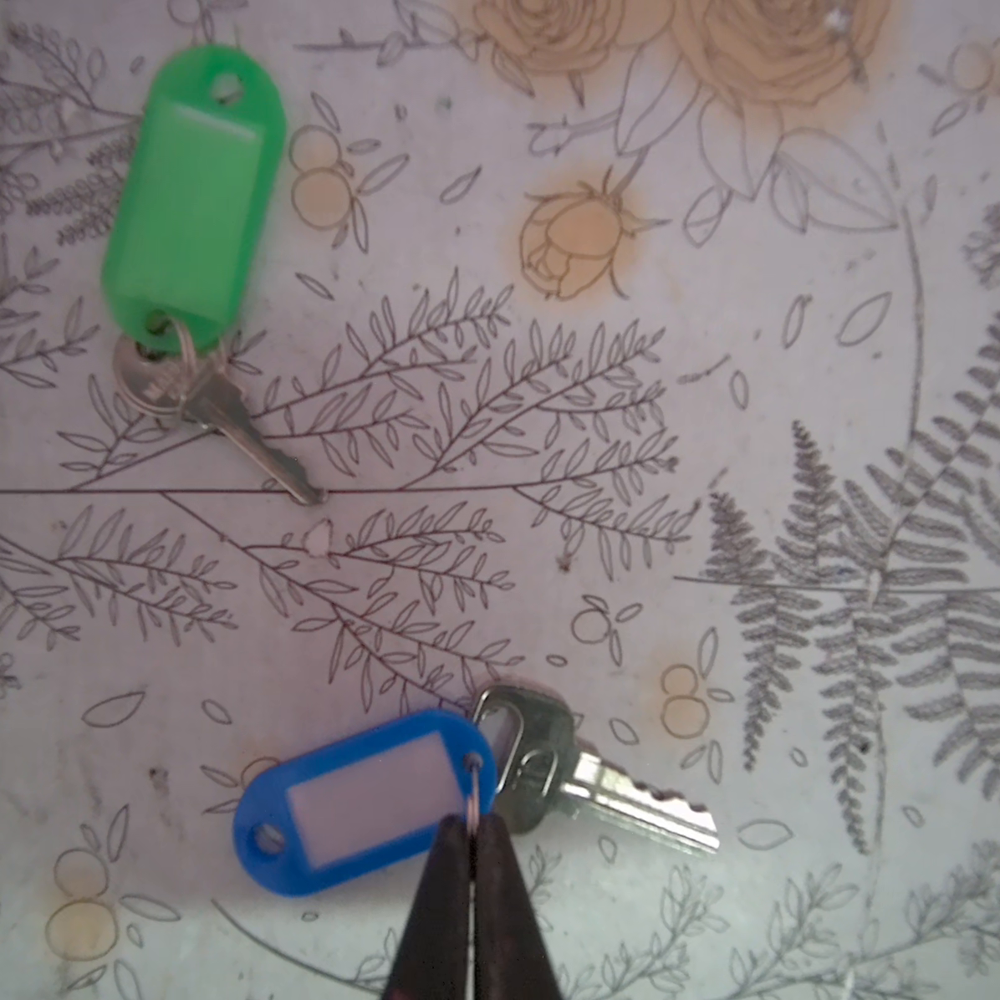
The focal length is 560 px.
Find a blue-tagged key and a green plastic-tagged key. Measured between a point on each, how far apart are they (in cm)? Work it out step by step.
Blue-tagged key: pixel (343, 810), depth ≈ 10.1 cm
Green plastic-tagged key: pixel (198, 187), depth ≈ 9.5 cm
Gap in the image plane ≈ 10.4 cm
Depth gap = 10.1 − 9.5 = 0.6 cm
Total distance = √(gap in the image plane² + depth gap²) = √(10.4² + 0.6²) = 10.4 cm
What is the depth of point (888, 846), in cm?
10.9
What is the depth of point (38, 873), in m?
0.102
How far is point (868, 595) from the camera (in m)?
0.106
